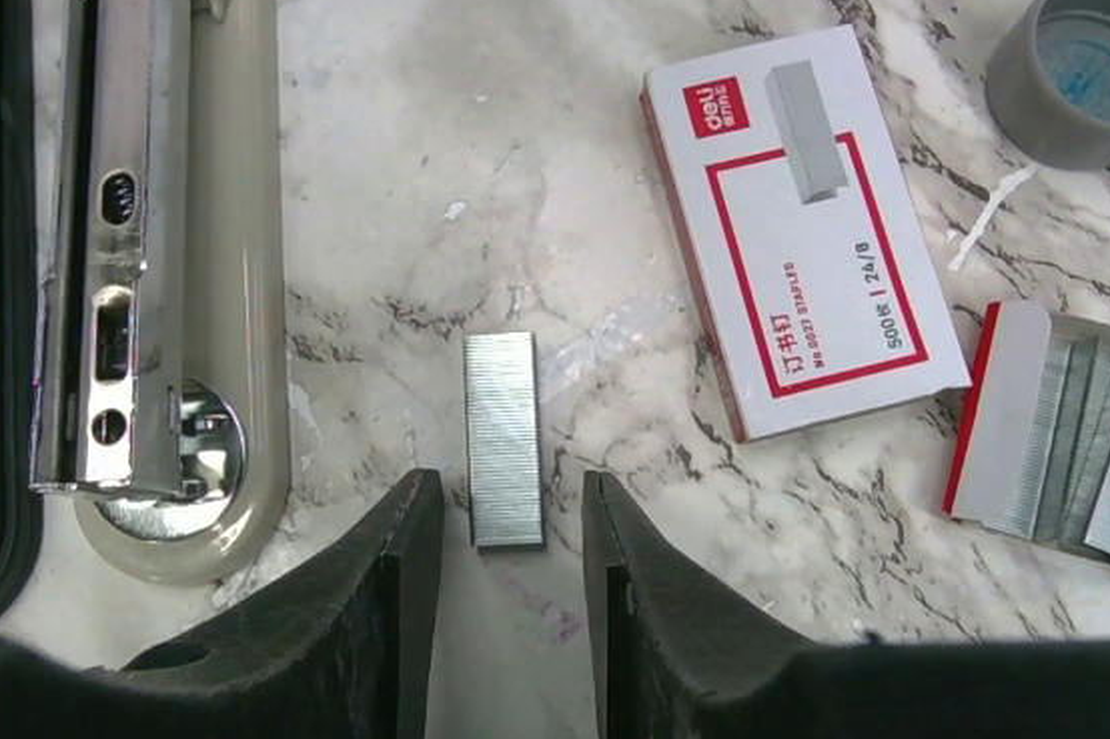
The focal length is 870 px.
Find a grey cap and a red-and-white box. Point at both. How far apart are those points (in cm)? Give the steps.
Grey cap: at (1104, 65), depth ≈ 15.8 cm
Red-and-white box: at (820, 305), depth ≈ 14.7 cm
Gap across the image ≈ 7.2 cm
Depth gap = 15.8 − 14.7 = 1.1 cm
Total distance = √(gap across the image² + depth gap²) = √(7.2² + 1.1²) = 7.3 cm
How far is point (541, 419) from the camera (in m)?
0.156
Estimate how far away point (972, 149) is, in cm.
16.1
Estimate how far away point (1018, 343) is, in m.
0.143
